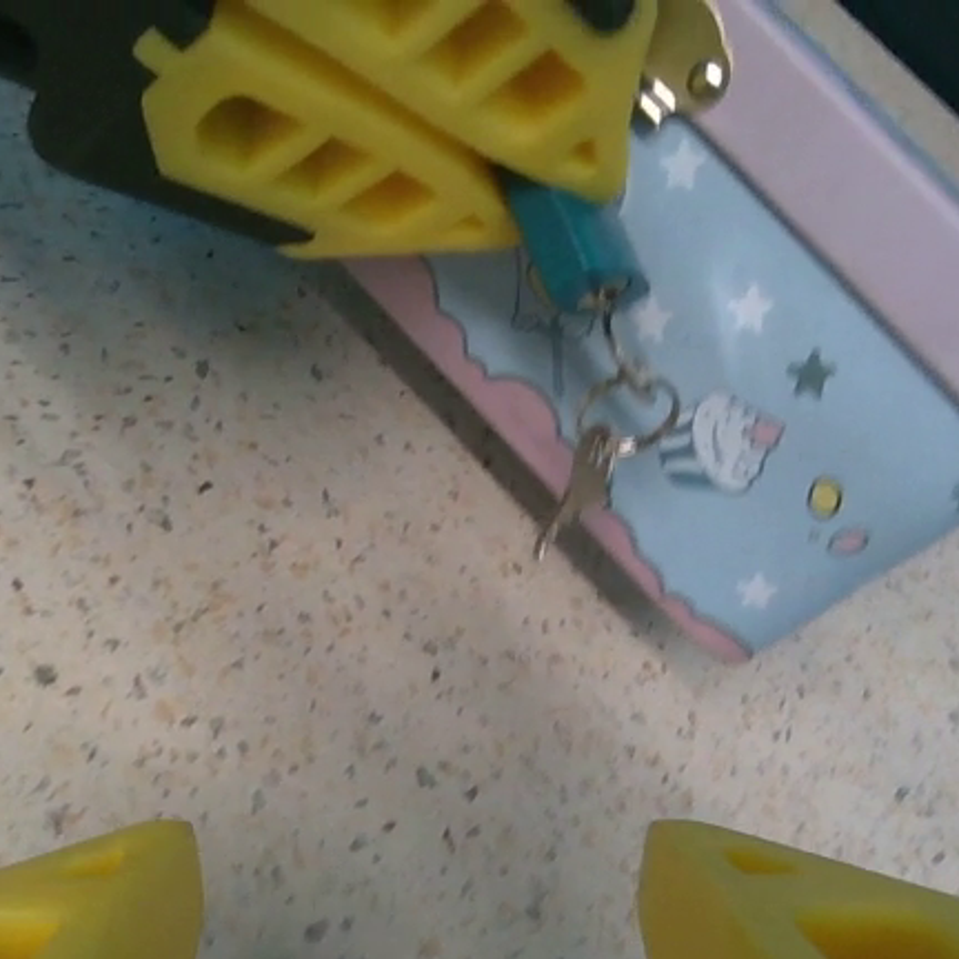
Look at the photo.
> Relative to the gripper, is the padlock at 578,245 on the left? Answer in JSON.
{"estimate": false}
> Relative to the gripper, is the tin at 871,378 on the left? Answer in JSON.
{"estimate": false}
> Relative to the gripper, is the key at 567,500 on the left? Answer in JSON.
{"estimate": false}
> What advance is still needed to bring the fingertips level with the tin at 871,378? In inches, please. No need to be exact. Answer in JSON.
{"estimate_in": 2}
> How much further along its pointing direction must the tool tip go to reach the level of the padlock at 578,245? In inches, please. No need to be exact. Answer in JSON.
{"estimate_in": 2}
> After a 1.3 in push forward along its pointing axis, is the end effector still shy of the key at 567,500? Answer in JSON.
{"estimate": true}
